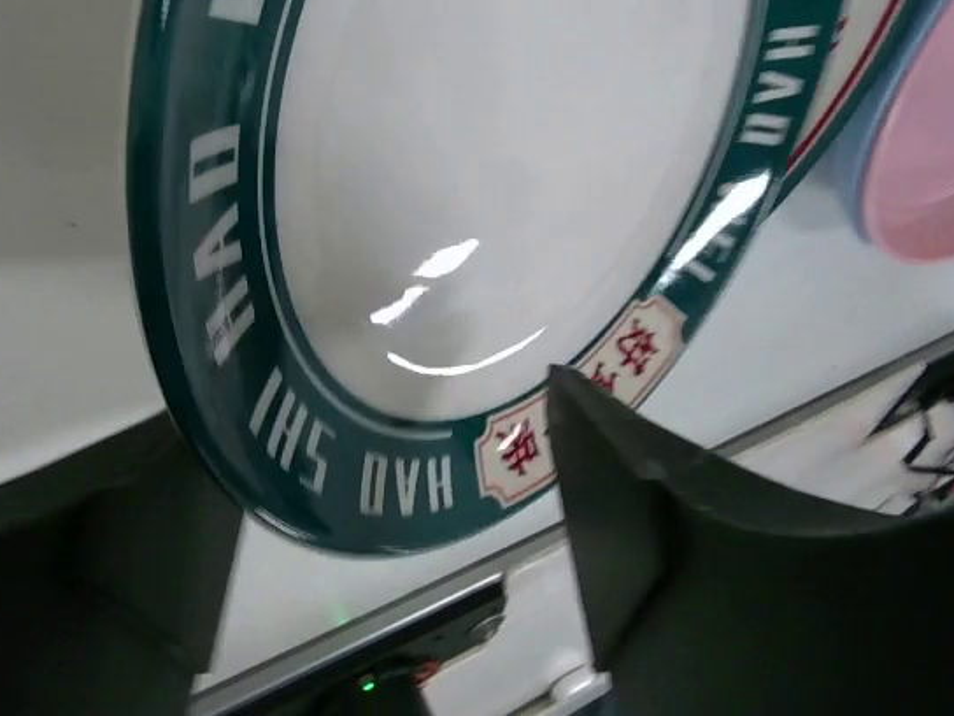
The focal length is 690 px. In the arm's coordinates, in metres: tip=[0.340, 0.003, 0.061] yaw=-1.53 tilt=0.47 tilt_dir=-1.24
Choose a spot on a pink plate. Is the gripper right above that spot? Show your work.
Pink plate: pixel (932, 172)
Spot straight below the gripper: (355, 303)
Offset right in the image ≈ 0.265 m
Offset up in the image ≈ -0.047 m, ignoring height (the point only appears above the landing spot because of the viewpoint)
Image right, in the arm's axes = (cos(yaw), sin(yaw)) = (cos(-1.53), sin(-1.53)) = (0.041, -0.999)
Image up, in the arm's axes = (-sin(yaw), cos(yaw)) = (0.999, 0.041)
Move = offset right × image right + offset up × image up = 0.265 × (0.041, -0.999) + (-0.047) × (0.999, 0.041) = (-0.036, -0.267) m
Target = tip + move = (0.340, 0.003) + (-0.036, -0.267) = (0.304, -0.264) m
Distance to move = √((-0.036)² + (-0.267)²) = 0.269 m
Lined up (within 0.02 m)? 0.269 ≥ 0.02, so no
